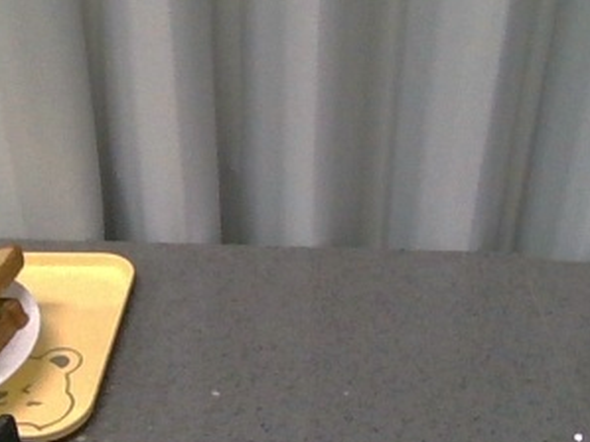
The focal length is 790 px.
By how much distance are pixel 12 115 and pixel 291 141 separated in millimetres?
240

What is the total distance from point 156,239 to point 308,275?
15.6cm

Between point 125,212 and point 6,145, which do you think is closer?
point 6,145

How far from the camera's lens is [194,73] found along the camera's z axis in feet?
2.196

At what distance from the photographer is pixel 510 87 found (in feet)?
2.213

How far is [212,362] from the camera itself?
57.1 cm

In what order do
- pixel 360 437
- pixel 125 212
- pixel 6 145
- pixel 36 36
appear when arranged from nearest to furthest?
pixel 360 437 < pixel 36 36 < pixel 6 145 < pixel 125 212

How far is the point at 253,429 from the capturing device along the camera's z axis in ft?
1.658

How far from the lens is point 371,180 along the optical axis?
743 mm

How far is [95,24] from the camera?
66.7 cm

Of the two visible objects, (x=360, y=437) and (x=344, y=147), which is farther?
(x=344, y=147)

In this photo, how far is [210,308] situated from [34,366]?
0.481 ft

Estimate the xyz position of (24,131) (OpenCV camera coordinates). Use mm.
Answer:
(-234, -77, 674)

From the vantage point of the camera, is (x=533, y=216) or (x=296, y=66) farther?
(x=533, y=216)

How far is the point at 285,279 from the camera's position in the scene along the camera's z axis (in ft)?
2.233

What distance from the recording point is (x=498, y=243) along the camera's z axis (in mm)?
758

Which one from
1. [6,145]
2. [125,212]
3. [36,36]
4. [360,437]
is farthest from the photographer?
[125,212]

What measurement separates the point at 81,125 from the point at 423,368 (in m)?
0.361

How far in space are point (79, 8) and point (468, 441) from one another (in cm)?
45.8

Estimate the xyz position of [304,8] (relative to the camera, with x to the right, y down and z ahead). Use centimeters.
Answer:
(0.7, -17.1, 64.5)

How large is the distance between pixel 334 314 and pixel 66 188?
0.895 ft

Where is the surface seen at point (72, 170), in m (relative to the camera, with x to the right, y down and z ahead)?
(-0.201, -0.045, 0.704)

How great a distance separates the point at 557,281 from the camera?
0.683 m
